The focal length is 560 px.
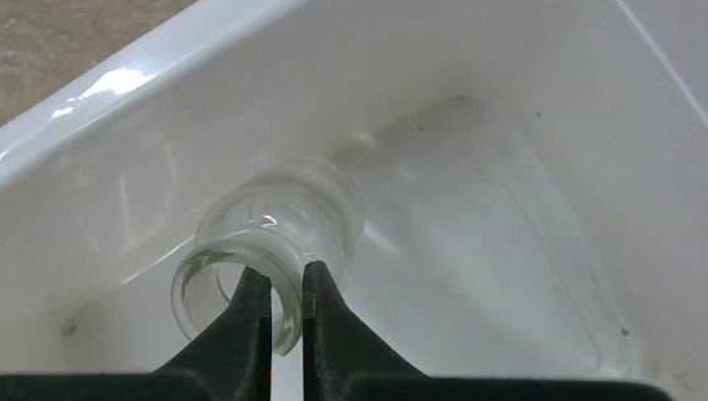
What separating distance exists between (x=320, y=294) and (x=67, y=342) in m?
0.246

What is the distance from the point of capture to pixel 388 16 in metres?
0.170

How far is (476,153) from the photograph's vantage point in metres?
0.302

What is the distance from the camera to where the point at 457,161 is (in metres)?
0.302

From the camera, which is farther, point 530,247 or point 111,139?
point 530,247

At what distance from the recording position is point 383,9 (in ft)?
0.536

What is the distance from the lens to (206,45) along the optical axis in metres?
0.133

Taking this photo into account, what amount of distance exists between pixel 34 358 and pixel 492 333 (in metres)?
0.245

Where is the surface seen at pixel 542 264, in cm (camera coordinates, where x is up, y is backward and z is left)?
(-3.3, -30.1, -9.7)

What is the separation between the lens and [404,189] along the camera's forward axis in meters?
0.301

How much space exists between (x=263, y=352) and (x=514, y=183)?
0.789 ft

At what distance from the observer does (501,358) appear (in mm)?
300

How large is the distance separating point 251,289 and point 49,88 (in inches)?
10.13

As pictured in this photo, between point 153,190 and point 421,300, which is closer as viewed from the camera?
point 153,190

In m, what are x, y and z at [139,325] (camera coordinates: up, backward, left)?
(-0.068, -0.294, 0.118)

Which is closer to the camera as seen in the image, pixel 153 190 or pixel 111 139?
pixel 111 139

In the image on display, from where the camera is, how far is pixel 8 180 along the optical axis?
0.131 meters

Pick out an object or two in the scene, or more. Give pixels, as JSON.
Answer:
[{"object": "tiny clear glass jar", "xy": [286, 217]}]
